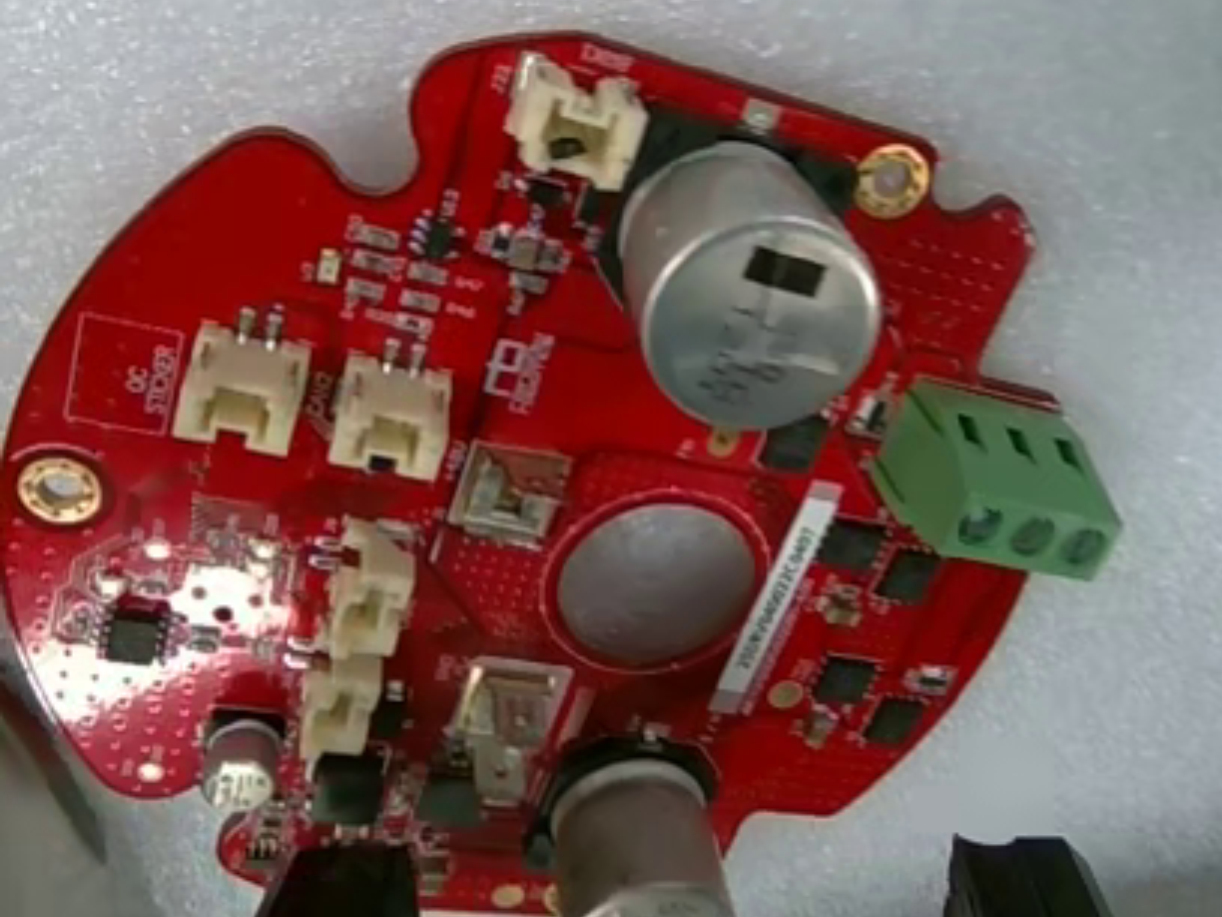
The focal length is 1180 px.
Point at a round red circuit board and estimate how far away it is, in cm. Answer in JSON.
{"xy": [268, 262], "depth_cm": 8.6}
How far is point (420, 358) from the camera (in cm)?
9.1
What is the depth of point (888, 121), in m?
0.098
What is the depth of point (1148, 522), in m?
0.117
